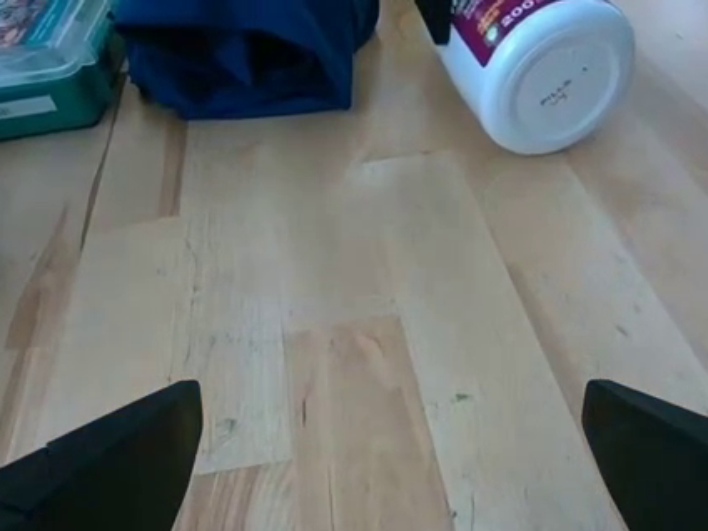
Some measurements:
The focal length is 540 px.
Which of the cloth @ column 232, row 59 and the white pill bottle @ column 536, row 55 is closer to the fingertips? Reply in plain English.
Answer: That's the white pill bottle.
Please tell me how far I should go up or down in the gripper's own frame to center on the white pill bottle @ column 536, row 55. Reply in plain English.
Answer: Move the gripper 75 mm up.
